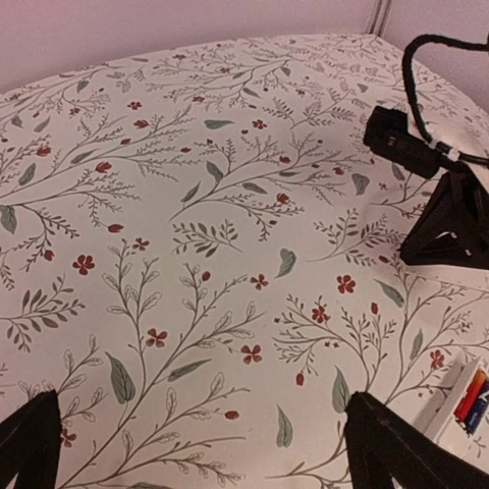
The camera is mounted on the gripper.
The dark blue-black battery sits 210 mm from the gripper's fingertips.
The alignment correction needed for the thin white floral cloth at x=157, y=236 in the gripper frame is 36 mm left and 25 mm down.
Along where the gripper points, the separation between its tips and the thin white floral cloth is 178 mm.
